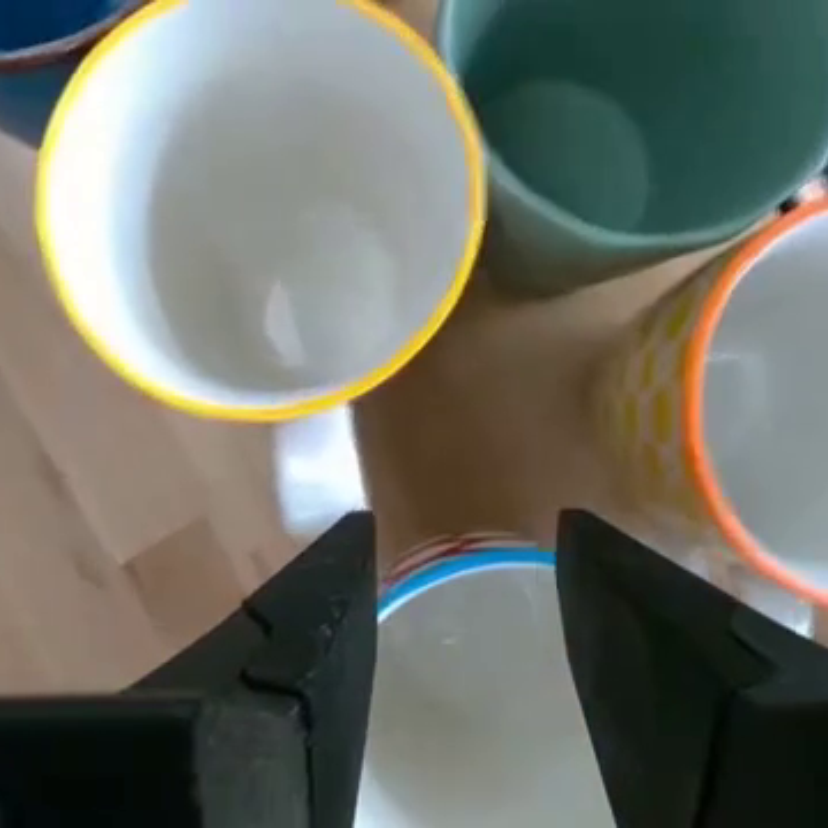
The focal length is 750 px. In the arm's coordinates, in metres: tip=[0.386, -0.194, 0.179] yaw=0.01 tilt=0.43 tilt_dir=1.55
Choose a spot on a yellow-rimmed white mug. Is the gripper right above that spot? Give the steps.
Yellow-rimmed white mug: at (307, 288)
Where the gripper would land: (430, 502)
Error right in the picture ≈ -0.041 m
Error up in the picture ≈ 0.069 m
Picture right, in the arm's axes = (cos(yaw), sin(yaw)) = (cos(0.01), sin(0.01)) = (1.000, 0.010)
Picture up, in the arm's axes = (-sin(yaw), cos(yaw)) = (-0.010, 1.000)
Move = error right × picture right + error up × picture up = -0.041 × (1.000, 0.010) + 0.069 × (-0.010, 1.000) = (-0.042, 0.069) m
Goal = tip + move = (0.386, -0.194) + (-0.042, 0.069) = (0.344, -0.125) m
Length of the move = √((-0.042)² + 0.069²) = 0.081 m
Lined up (within 0.02 m)? 0.081 ≥ 0.02, so no
